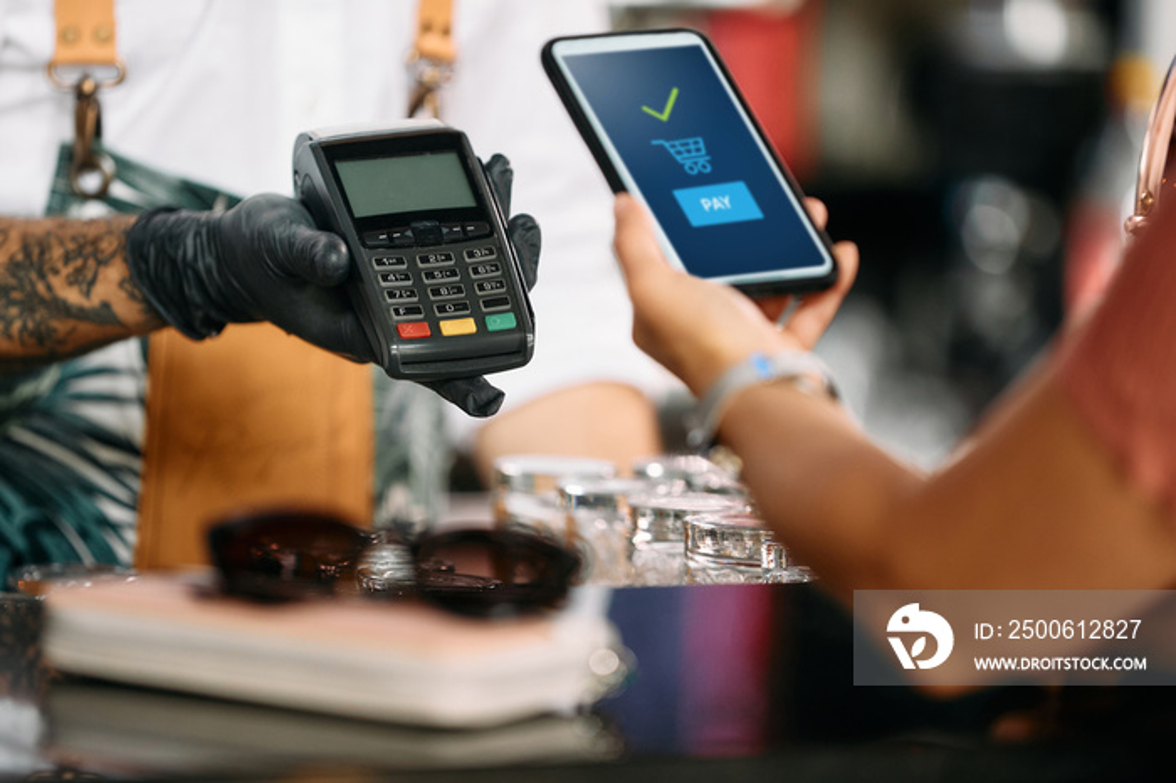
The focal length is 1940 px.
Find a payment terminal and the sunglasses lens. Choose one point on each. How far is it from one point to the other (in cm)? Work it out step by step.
Payment terminal: at (419, 247), depth ≈ 86.4 cm
Sunglasses lens: at (493, 572), depth ≈ 77.4 cm
Gap across the image ≈ 14.1 cm
Depth gap = 86.4 - 77.4 = 9.0 cm
Total distance = √(gap across the image² + depth gap²) = √(14.1² + 9.0²) = 16.7 cm
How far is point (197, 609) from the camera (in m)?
0.68
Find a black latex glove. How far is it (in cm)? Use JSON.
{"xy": [284, 276], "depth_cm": 94.4}
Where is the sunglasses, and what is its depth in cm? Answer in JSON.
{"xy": [390, 565], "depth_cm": 81.0}
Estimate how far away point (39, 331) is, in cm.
113.5
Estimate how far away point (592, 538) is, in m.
0.90
